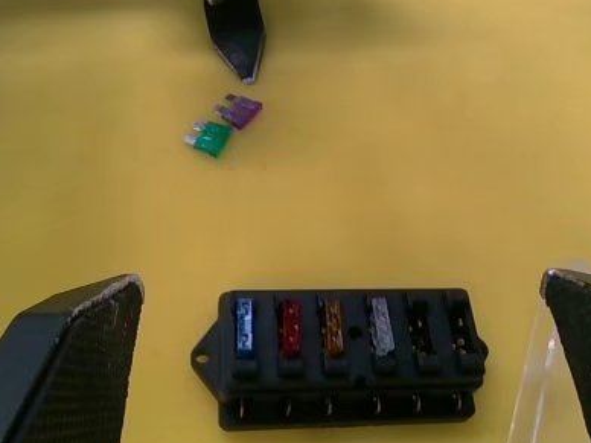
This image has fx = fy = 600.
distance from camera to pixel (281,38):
12 inches.
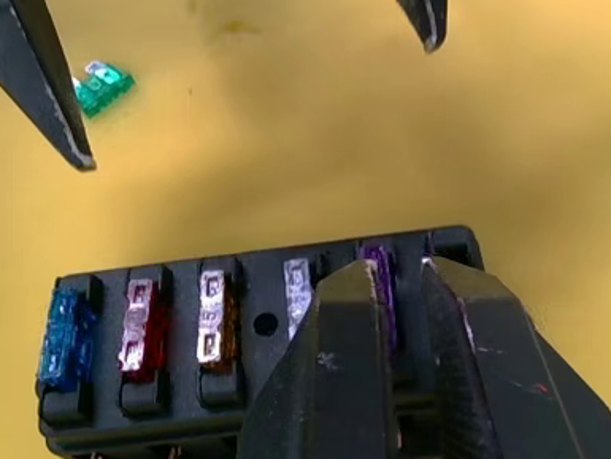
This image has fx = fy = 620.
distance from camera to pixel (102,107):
7 inches.
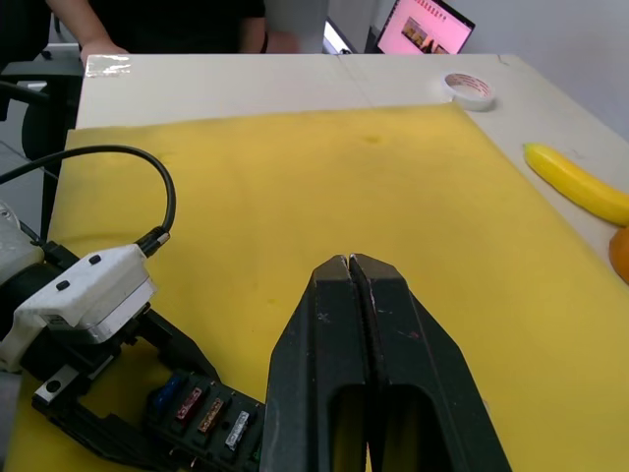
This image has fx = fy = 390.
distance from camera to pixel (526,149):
19 inches.
